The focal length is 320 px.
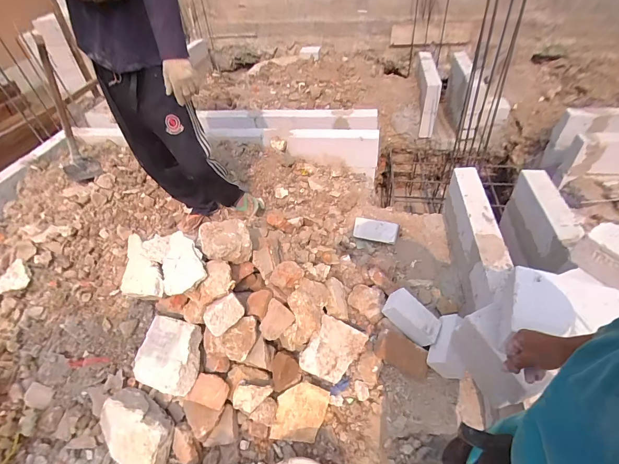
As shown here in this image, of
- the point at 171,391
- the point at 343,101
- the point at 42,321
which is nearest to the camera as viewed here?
the point at 171,391

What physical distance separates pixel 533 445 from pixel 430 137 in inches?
82.31

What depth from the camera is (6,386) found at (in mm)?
1001

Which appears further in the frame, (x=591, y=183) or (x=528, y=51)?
(x=528, y=51)

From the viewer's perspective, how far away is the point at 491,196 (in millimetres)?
2195

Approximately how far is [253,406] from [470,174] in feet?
4.015

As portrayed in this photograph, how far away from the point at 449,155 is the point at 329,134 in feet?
2.999

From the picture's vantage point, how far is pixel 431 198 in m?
2.413

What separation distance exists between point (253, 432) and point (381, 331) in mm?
523

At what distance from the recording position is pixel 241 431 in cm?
98.5

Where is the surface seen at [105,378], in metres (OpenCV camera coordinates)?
(-0.622, 0.445, 0.977)

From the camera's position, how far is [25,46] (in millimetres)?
1697

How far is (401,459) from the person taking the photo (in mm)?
1018

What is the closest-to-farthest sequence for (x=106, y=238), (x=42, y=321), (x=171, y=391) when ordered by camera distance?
(x=171, y=391), (x=42, y=321), (x=106, y=238)

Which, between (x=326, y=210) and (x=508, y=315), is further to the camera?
(x=326, y=210)

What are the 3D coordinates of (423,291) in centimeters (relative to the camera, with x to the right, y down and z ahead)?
(45.4, 23.6, 126.4)

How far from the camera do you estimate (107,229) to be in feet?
4.756

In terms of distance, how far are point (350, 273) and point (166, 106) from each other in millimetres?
880

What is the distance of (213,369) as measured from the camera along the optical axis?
3.228 ft

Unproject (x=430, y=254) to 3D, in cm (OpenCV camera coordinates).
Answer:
(53.1, 9.8, 139.7)

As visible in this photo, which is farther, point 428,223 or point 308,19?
point 308,19

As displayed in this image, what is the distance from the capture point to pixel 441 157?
7.100 feet

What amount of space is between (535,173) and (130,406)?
5.421ft
